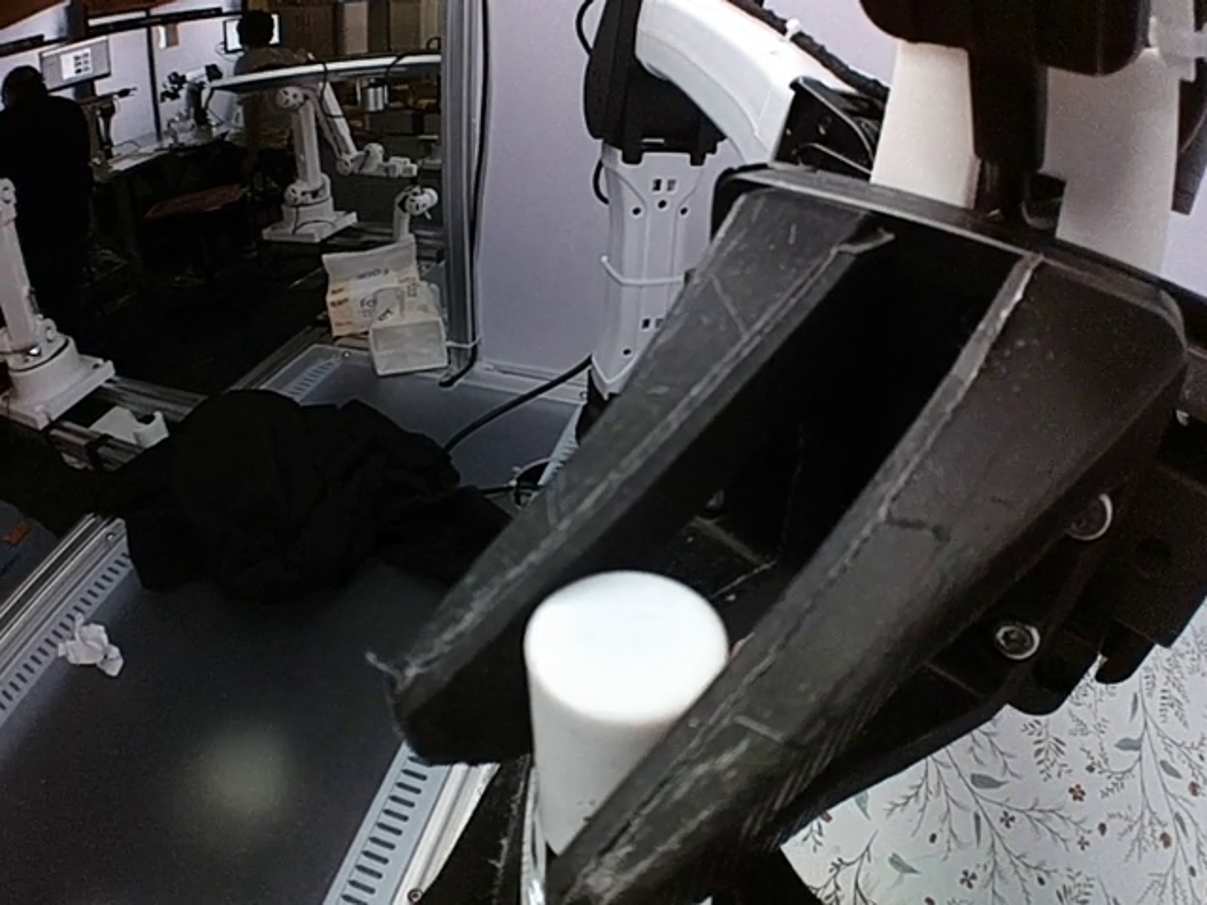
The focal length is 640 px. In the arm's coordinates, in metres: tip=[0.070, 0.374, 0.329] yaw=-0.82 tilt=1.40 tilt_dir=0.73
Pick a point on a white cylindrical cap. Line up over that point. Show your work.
White cylindrical cap: at (627, 649)
Spot straight below the gripper: (614, 776)
Error right in the picture ≈ -0.004 m
Error up in the picture ≈ -0.018 m, ignoring height (the point only appears above the landing spot because of the viewpoint)
Picture right, in the arm's axes = (cos(yaw), sin(yaw)) = (cos(-0.82), sin(-0.82)) = (0.682, -0.731)
Picture up, in the arm's axes = (-sin(yaw), cos(yaw)) = (0.731, 0.682)
Move = error right × picture right + error up × picture up = -0.004 × (0.682, -0.731) + (-0.018) × (0.731, 0.682) = (-0.016, -0.009) m
New position = tip + move = (0.070, 0.374) + (-0.016, -0.009) = (0.054, 0.365) m
Distance to move = √((-0.016)² + (-0.009)²) = 0.018 m
Lined up before the move (within 0.02 m)? 0.018 < 0.02, so yes
